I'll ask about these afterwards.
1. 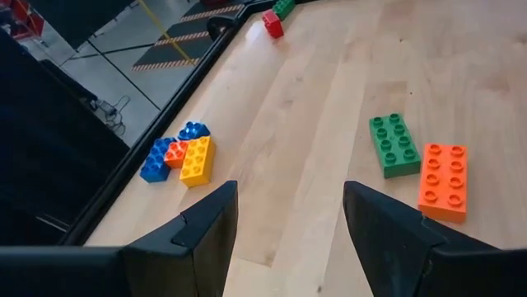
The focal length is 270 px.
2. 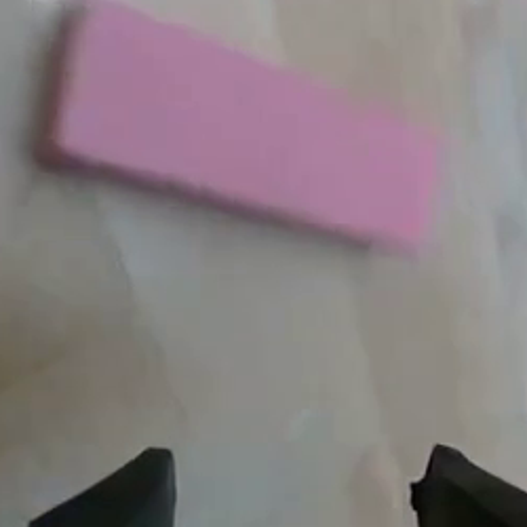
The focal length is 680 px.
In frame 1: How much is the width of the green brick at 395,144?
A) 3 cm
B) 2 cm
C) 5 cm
A) 3 cm
